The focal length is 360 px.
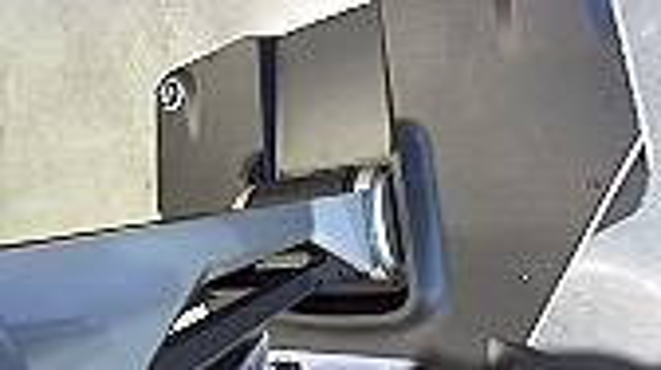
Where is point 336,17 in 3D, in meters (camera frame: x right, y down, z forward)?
(0.010, -0.253, 0.537)

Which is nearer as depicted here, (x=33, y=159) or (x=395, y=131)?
(x=395, y=131)

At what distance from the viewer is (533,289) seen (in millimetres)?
341

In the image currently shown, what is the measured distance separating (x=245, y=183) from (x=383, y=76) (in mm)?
243

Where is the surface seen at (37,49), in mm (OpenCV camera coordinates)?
(-1014, -472, 1230)

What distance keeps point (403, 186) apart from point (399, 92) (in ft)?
0.40

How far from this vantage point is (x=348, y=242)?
302 millimetres

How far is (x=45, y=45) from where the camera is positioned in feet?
3.96

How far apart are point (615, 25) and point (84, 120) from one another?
1.32 m

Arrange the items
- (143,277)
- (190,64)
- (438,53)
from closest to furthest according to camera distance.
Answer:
(143,277) → (438,53) → (190,64)

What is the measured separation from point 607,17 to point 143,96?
3.418ft

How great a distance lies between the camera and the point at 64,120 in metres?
1.17

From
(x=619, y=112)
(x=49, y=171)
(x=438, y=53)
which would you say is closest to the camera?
(x=619, y=112)

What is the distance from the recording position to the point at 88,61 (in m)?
1.11

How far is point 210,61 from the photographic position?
1.888 ft

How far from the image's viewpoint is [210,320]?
0.19 meters

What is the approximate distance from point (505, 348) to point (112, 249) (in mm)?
142

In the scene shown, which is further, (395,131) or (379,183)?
(395,131)

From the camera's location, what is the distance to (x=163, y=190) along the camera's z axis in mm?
601

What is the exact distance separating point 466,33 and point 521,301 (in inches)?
11.42

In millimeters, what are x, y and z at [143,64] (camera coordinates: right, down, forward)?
(-526, -341, 1005)

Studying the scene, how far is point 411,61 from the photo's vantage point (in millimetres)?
421

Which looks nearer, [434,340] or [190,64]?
[434,340]
